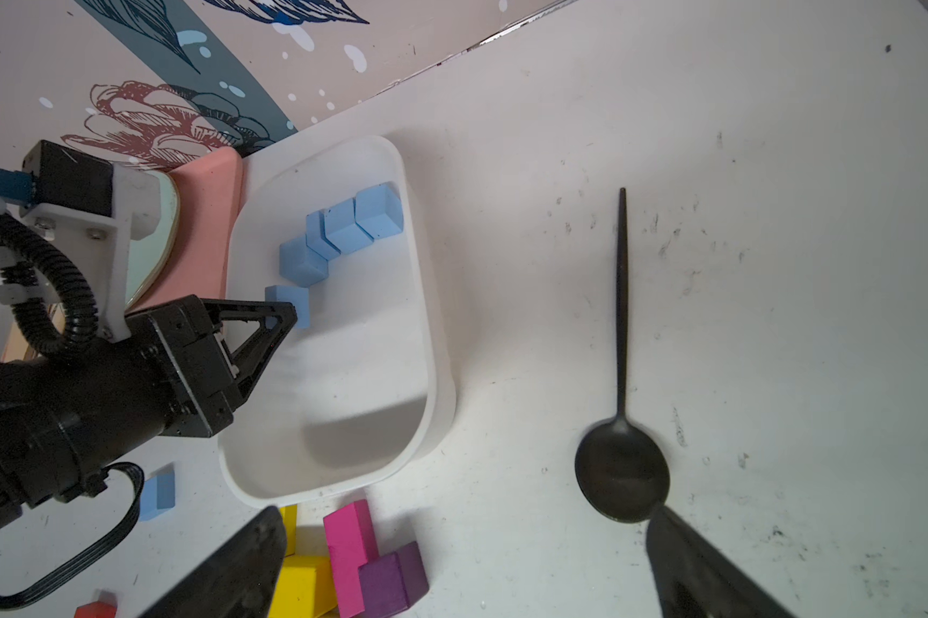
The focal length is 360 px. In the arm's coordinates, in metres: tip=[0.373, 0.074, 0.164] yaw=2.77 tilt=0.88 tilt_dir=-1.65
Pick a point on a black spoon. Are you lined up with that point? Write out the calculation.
Black spoon: at (620, 334)
Going straight down, the gripper lands at: (544, 492)
Gap right in the picture ≈ 0.056 m
Gap up in the picture ≈ 0.090 m
Picture right, in the arm's axes = (cos(yaw), sin(yaw)) = (cos(2.77), sin(2.77)) = (-0.932, 0.363)
Picture up, in the arm's axes = (-sin(yaw), cos(yaw)) = (-0.363, -0.932)
Move = gap right × picture right + gap up × picture up = 0.056 × (-0.932, 0.363) + 0.090 × (-0.363, -0.932) = (-0.085, -0.064) m
Target = tip + move = (0.373, 0.074) + (-0.085, -0.064) = (0.288, 0.010) m
Distance to move = √((-0.085)² + (-0.064)²) = 0.106 m
Lined up (within 0.02 m)? 0.106 ≥ 0.02, so no
